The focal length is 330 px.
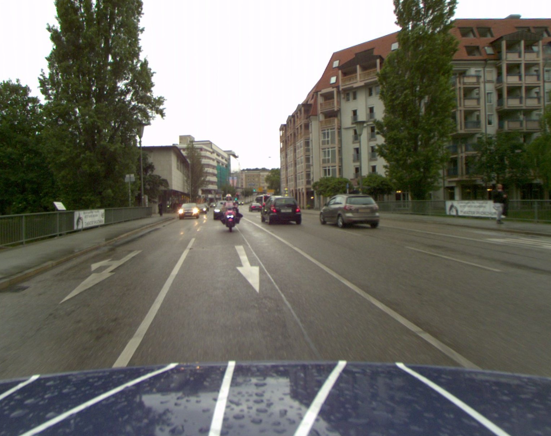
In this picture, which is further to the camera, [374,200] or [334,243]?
[374,200]

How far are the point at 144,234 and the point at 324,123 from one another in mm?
40867

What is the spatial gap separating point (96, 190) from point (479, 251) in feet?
90.9

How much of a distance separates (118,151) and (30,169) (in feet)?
29.4

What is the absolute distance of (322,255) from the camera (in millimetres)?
8763

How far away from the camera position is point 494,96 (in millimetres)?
43589

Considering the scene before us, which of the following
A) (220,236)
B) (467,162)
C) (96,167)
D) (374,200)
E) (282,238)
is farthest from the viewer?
(467,162)

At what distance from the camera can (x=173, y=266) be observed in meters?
7.76

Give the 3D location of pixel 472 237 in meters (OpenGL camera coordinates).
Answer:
(6.78, -0.65, -12.64)

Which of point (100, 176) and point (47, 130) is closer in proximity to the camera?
point (47, 130)

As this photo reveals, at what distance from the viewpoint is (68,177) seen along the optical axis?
81.3ft

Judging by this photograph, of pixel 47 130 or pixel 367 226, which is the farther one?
pixel 47 130

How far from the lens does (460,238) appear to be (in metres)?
12.5

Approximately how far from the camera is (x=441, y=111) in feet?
103

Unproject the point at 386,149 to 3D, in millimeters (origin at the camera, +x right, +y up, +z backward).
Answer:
(10890, 7007, -34522)

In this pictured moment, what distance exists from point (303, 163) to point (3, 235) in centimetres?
5122

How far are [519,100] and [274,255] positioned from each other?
47.1 meters

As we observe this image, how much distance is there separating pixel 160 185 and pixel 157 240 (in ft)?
115

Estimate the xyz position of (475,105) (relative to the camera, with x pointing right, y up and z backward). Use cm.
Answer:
(2335, 1345, -4171)

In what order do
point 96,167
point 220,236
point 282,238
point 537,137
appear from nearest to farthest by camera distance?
1. point 282,238
2. point 220,236
3. point 96,167
4. point 537,137

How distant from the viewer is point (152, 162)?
42.1 meters

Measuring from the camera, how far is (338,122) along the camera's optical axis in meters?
48.5

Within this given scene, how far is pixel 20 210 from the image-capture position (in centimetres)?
2567
